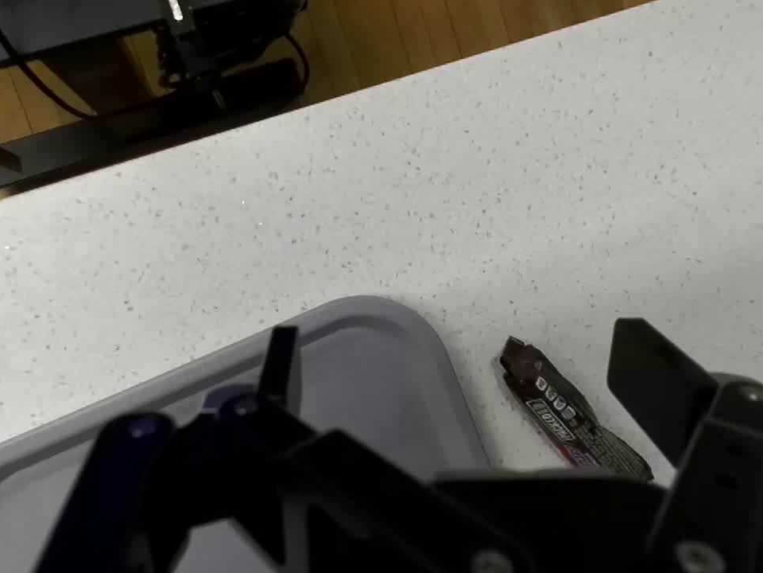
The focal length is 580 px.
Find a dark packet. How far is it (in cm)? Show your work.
Pixel: (561, 400)
Edge pixels: (549, 440), (588, 402)
Span in pixels = √((588 - 549)² + (440 - 402)²) = 54 px
Real span ≈ 3.4 cm
Distance from the camera = focal length × real span / span in pixels = 580 × 3.4 / 54 = 36.5 cm
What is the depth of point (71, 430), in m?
0.31
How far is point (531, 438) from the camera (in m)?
0.38
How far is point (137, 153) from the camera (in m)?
1.08
